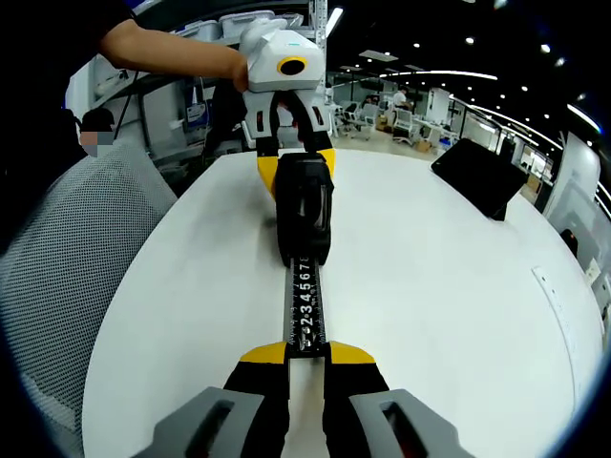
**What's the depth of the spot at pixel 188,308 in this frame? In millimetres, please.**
Approx. 139 mm

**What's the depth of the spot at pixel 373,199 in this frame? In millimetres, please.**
Approx. 277 mm

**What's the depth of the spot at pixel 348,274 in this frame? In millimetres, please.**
Approx. 174 mm

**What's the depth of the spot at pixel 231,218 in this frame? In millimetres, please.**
Approx. 238 mm

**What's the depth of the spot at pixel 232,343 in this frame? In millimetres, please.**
Approx. 123 mm

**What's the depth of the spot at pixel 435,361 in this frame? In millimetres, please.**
Approx. 110 mm

